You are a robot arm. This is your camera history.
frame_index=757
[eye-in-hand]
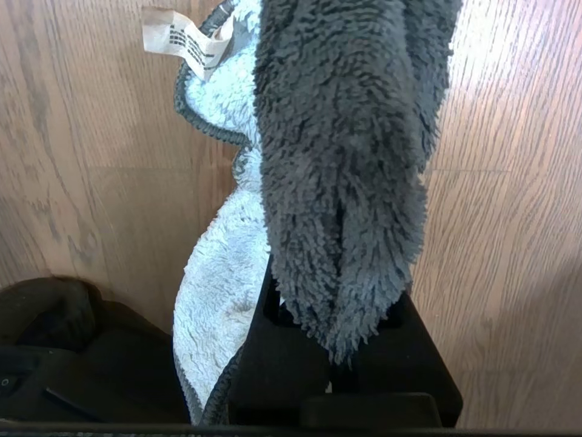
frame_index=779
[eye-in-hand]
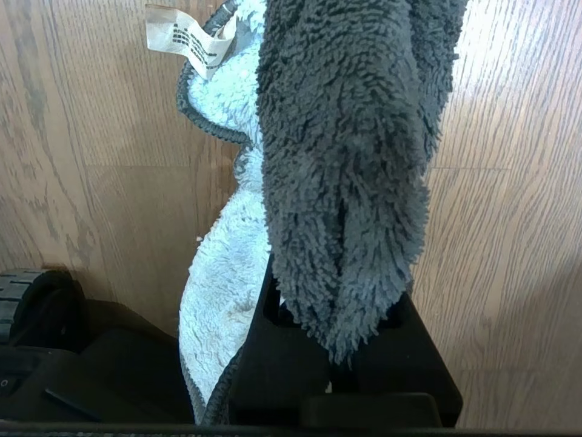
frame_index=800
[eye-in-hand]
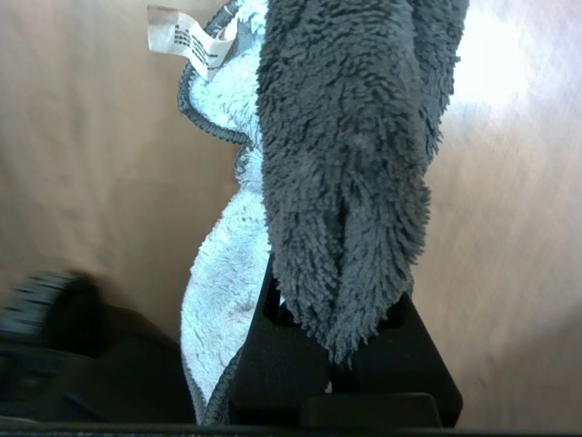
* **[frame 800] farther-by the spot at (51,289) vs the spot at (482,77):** 6.5 cm
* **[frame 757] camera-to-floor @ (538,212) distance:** 45.0 cm
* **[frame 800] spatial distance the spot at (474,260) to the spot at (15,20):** 58.1 cm
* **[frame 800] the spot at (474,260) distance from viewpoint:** 46.5 cm
